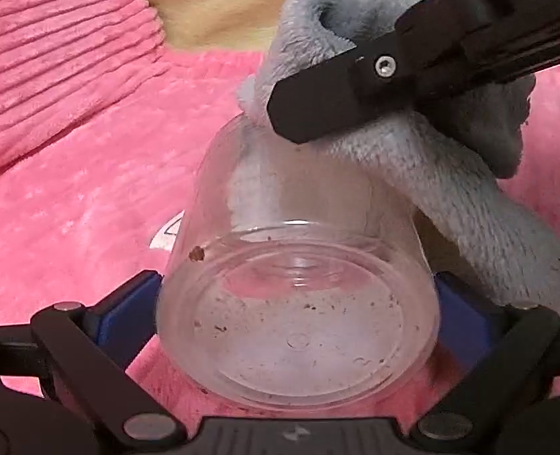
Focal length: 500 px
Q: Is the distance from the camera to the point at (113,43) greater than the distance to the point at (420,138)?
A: yes
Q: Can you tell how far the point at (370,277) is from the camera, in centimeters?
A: about 11.6 centimetres
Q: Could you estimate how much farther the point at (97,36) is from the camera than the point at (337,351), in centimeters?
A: about 38.2 centimetres
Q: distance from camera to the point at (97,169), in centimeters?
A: about 37.0 centimetres
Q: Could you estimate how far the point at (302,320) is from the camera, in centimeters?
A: about 12.2 centimetres
